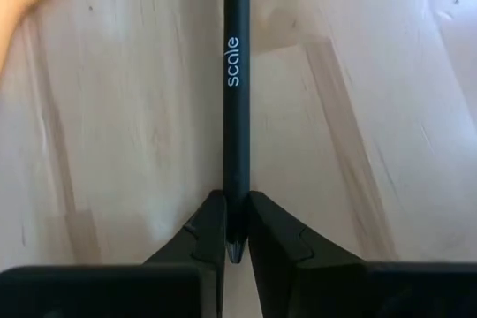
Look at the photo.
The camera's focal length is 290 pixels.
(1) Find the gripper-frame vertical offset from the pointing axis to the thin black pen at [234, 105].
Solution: up by 0.04 meters
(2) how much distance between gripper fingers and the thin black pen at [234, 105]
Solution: 0.04 meters
